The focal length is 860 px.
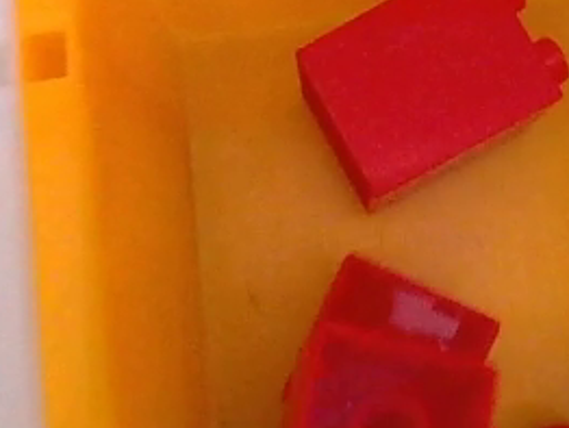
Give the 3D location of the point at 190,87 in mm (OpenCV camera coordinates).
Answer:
(-22, -28, 193)

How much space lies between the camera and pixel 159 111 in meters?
0.17

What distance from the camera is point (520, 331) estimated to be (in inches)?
7.31

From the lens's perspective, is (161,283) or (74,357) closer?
(74,357)

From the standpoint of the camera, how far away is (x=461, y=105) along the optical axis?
0.523ft

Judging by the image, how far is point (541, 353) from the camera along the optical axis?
185 millimetres

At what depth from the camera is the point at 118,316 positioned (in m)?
0.12

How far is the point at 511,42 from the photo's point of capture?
0.16m

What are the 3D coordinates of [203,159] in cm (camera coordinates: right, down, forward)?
(-1.9, -1.2, 19.2)

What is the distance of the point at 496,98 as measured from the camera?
0.16m

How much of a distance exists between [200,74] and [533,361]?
0.10 metres

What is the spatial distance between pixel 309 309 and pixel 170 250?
0.133ft

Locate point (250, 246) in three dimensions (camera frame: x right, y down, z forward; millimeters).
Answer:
(-8, 7, 190)

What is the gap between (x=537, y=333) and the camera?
0.18 m

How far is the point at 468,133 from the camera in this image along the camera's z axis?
15.9 centimetres

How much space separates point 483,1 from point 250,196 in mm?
64

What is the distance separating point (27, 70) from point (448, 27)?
3.11 inches

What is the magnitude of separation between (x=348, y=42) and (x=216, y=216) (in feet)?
0.17

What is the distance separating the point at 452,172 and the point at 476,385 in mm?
59
